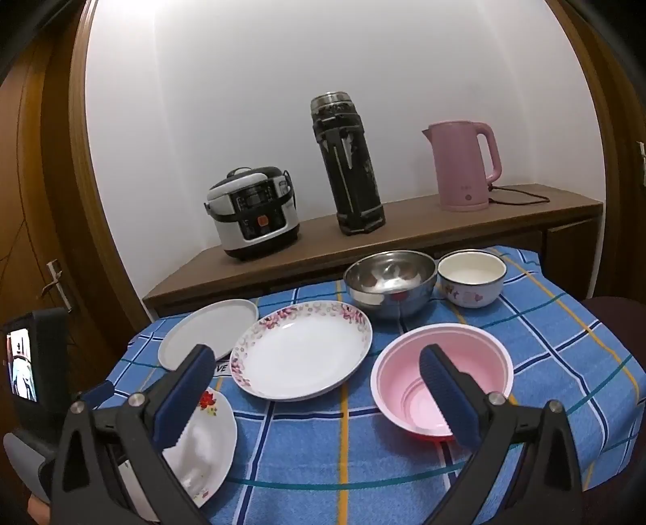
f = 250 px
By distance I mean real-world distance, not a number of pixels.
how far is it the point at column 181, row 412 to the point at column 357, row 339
It's about 240 mm.
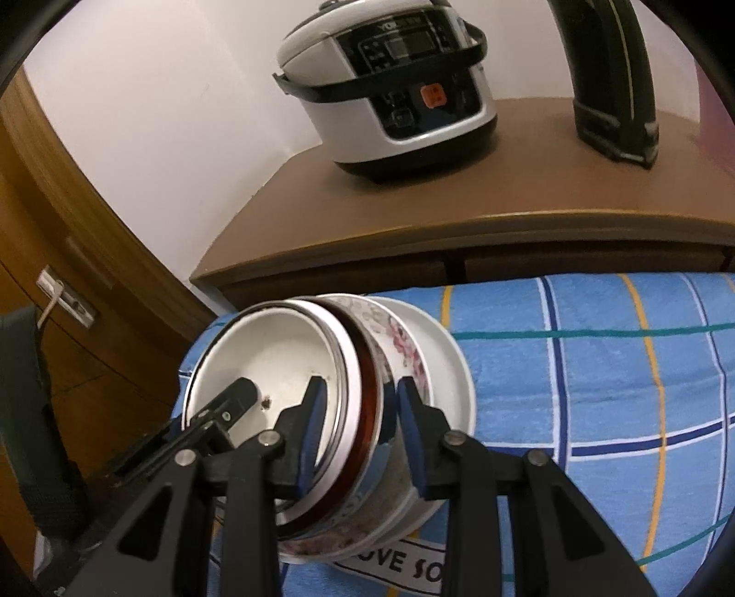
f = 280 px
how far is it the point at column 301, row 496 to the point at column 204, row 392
It's about 115 mm.
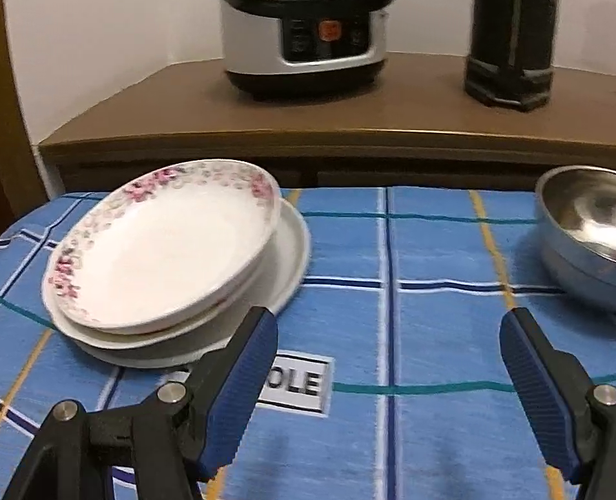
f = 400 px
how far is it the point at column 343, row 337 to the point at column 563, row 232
It's about 141 mm.
